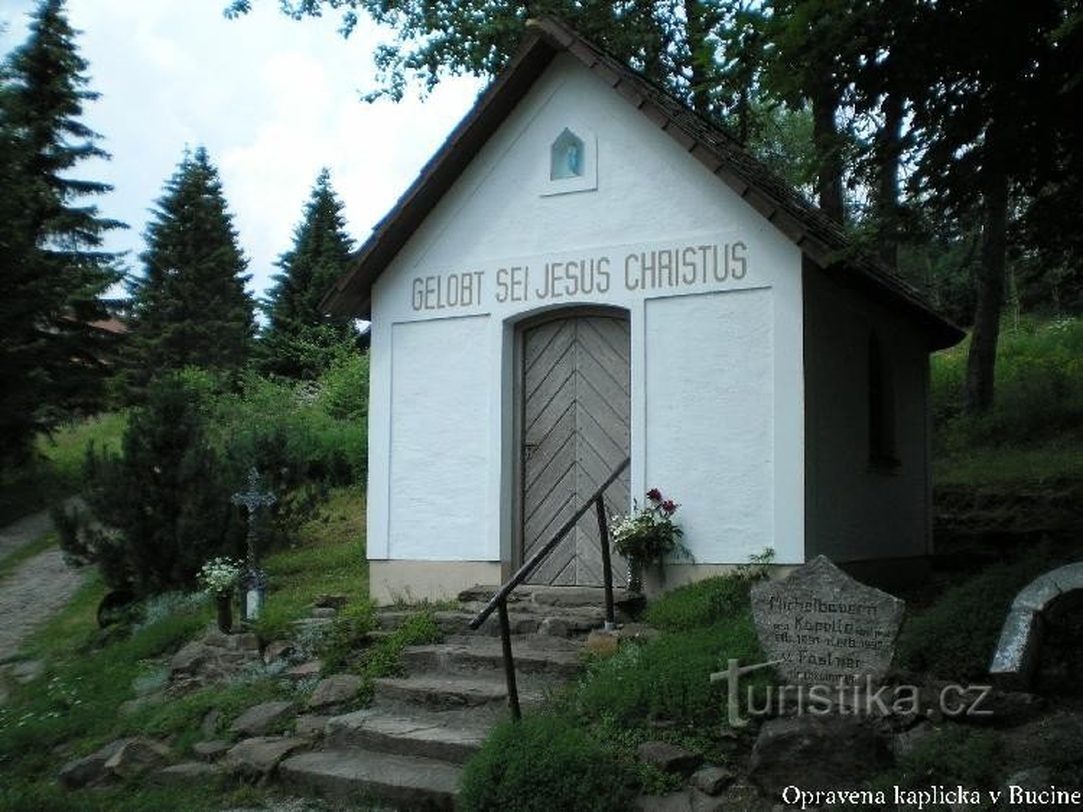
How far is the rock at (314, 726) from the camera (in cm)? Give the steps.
Edge pixels: (294, 726), (327, 726)
Actual span ≈ 23.6 cm
Apparent span = 327 - 294 = 33 px
Focal length ≈ 1090 px
Depth = focal length × actual span / apparent span = 1090 × 23.6 / 33 = 779.5 cm
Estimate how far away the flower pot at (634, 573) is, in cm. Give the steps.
Edge pixels: (635, 559), (634, 592)
Actual span ≈ 28.2 cm
Apparent span = √((635 - 634)² + (592 - 559)²) = 33 px
Depth = focal length × actual span / apparent span = 1090 × 28.2 / 33 = 931.5 cm
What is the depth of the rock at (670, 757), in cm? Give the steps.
Edge pixels: (637, 750), (700, 765)
Actual span ≈ 36.7 cm
Apparent span = √((700 - 637)² + (765 - 750)²) = 65 px
Depth = focal length × actual span / apparent span = 1090 × 36.7 / 65 = 615.4 cm
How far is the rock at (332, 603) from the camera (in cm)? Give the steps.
Edge pixels: (314, 601), (347, 603)
Actual span ≈ 30.7 cm
Apparent span = √((347 - 314)² + (603 - 601)²) = 33 px
Depth = focal length × actual span / apparent span = 1090 × 30.7 / 33 = 1014.0 cm
